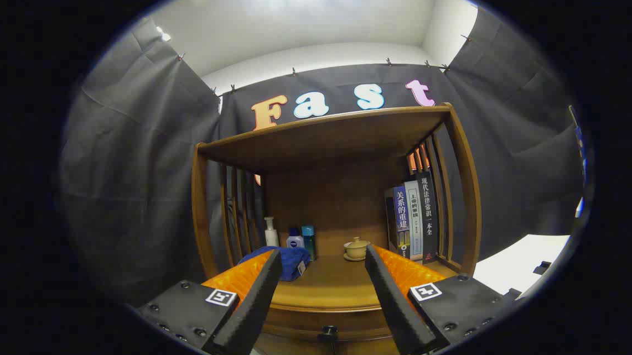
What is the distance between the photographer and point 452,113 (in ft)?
0.908

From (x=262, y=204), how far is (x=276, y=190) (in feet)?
0.283

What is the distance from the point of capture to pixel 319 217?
0.646m

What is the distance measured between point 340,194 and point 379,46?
2426 millimetres

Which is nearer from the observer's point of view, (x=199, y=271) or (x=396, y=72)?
(x=199, y=271)

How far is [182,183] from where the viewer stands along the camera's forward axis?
84.9 cm

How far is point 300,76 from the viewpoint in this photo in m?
1.543

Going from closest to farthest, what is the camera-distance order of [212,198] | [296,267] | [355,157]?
[296,267] < [355,157] < [212,198]

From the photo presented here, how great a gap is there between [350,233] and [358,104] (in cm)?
121.4

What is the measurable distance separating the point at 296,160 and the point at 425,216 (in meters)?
0.416

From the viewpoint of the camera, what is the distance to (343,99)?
140.2cm

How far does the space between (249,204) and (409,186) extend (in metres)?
0.537

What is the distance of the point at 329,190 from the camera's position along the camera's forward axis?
65.7 cm

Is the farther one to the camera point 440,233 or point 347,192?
point 347,192

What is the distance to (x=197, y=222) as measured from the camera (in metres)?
0.333

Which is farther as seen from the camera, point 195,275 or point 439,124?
point 195,275

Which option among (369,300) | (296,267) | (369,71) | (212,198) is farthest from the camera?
(369,71)

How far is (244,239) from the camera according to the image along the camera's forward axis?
0.565 metres

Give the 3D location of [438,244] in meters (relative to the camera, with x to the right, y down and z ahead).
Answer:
(0.299, 0.191, 0.344)

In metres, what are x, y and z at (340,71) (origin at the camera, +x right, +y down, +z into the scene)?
(0.231, -1.190, 1.477)

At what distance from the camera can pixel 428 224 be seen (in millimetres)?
356

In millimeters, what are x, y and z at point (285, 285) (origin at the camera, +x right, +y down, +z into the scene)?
(-80, 312, 375)

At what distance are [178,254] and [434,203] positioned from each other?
1.136 metres
